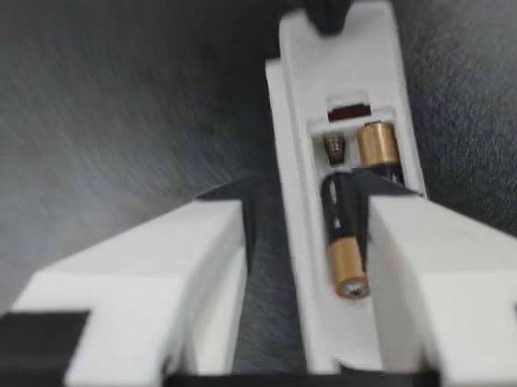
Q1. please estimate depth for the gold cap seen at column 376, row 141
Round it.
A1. 21 cm.

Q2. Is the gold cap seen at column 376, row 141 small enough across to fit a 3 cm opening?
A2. Yes.

